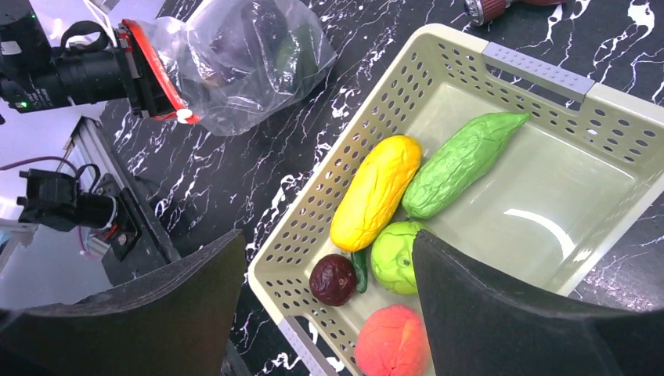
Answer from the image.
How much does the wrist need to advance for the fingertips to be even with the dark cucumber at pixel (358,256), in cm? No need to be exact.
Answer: Roughly 9 centimetres.
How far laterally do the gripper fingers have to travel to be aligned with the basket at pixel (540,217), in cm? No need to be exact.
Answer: 18 centimetres to the right or so.
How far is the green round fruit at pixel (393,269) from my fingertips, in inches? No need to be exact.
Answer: I estimate 6 inches.
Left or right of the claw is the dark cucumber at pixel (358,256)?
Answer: Confirmed: right.
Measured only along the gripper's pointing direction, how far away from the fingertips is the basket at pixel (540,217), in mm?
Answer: Roughly 85 millimetres.
